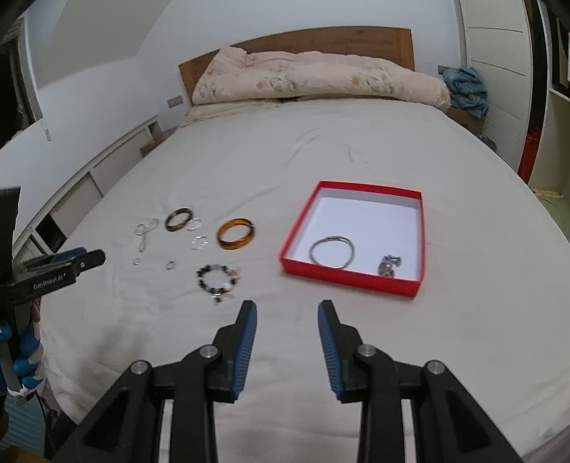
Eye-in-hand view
**For this image, is the rolled pink duvet at (322, 82) less than 62 cm away from the camera? True or false?**
false

**I'd like to know which is nearer the camera: the surface at (318, 110) or the surface at (145, 110). Tell me briefly.**
Should be the surface at (318, 110).

**Given the red box at (350, 280) and the surface at (390, 59), return the one closer to the camera. Tell me briefly.**
The red box at (350, 280).

**how far is the surface at (172, 76) from the surface at (197, 311) in real life
(Unit: centimeters) Tell me briefly.**
Just about 216.7 cm.

**How far is the rolled pink duvet at (322, 82) away from the red box at (350, 280)? (Unit: centimeters) Tell me briefly.**
Looks like 124.6 cm.

**distance from camera to the surface at (125, 265)? (Unit: centimeters) Answer in a sentence.**
That's 45.1 cm.

**Do you think the surface at (197, 311) or the surface at (172, 76) is closer to the camera? Answer in a sentence.**
It looks like the surface at (197, 311) is nearer.

